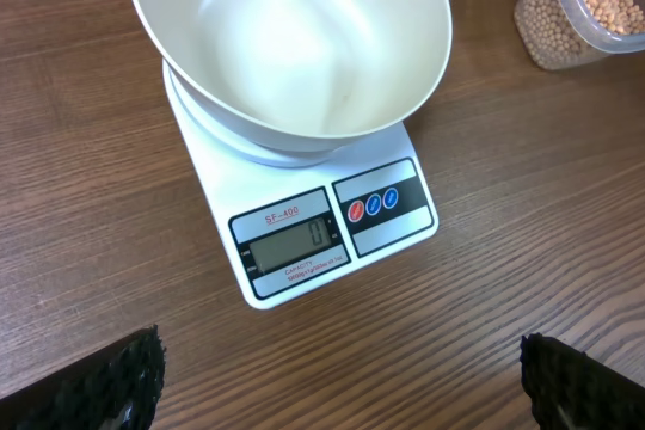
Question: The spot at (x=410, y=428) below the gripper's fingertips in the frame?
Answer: Yes.

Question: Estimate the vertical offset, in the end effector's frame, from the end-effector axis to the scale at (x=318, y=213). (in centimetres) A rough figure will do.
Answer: The gripper's vertical error to the scale at (x=318, y=213), expressed in its own frame, is 4 centimetres down.

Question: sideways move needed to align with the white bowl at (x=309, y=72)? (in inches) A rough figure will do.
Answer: 1 inch to the left to line up with the white bowl at (x=309, y=72).

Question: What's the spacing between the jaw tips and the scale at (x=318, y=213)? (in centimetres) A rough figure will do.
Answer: About 17 centimetres straight-line.

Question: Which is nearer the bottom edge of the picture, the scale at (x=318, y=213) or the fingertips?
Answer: The fingertips are closer to the bottom edge than the scale at (x=318, y=213).

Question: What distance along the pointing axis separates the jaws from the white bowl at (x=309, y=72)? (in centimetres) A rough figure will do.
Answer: 21 centimetres in the pointing direction.

